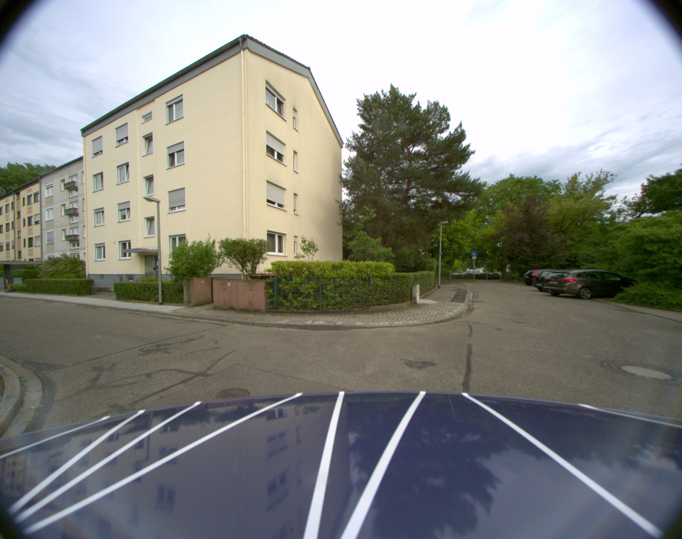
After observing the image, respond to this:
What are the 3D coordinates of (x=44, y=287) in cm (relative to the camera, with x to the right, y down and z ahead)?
(-1979, 103, 1591)

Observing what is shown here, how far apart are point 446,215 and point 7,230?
198 ft

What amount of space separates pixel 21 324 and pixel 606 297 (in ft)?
84.0

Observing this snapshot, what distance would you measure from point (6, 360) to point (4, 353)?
0.76 metres

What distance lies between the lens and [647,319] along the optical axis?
8.01 metres

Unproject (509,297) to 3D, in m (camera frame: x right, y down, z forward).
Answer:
(9.53, 1.42, 13.65)

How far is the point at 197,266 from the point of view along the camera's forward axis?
10195mm

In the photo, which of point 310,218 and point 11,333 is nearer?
point 11,333

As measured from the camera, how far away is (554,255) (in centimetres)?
2295

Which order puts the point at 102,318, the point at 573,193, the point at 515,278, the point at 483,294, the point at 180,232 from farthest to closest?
the point at 573,193 → the point at 515,278 → the point at 483,294 → the point at 180,232 → the point at 102,318

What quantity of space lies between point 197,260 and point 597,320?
14.6 metres

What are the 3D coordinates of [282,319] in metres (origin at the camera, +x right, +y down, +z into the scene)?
(-1.90, 1.49, 7.62)

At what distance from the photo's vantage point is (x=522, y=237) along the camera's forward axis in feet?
77.2

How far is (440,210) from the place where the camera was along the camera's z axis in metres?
17.4

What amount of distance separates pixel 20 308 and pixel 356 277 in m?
15.8

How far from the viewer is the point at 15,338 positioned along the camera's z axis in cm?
615

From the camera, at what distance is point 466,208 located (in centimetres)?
1807

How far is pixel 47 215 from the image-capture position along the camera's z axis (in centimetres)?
2868

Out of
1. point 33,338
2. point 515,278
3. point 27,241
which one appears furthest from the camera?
point 27,241

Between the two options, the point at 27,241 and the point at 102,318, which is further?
the point at 27,241

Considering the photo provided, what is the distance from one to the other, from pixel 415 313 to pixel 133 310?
1138 centimetres

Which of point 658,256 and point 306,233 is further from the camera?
point 306,233

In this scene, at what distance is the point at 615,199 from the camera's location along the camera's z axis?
80.0 feet
